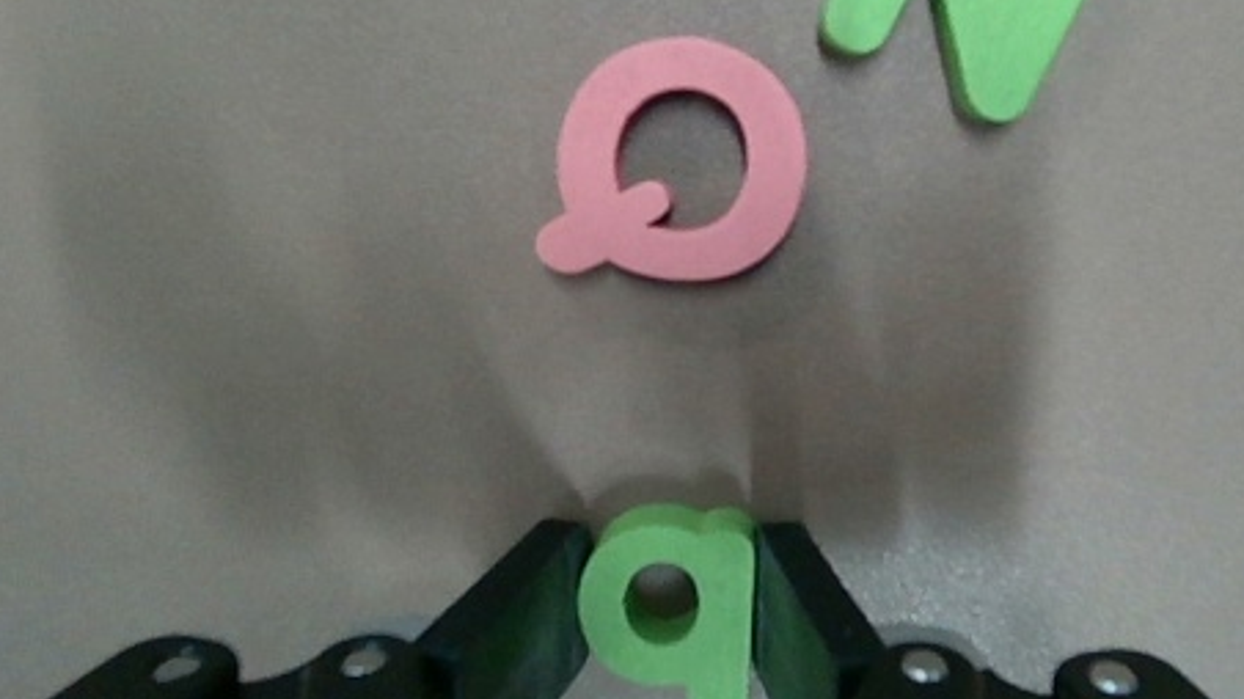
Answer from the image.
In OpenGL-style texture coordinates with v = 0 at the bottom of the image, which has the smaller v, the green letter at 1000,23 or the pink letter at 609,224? The pink letter.
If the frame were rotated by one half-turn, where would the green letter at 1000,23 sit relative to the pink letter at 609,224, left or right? Left.
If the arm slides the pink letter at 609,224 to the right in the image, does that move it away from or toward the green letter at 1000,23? Toward.
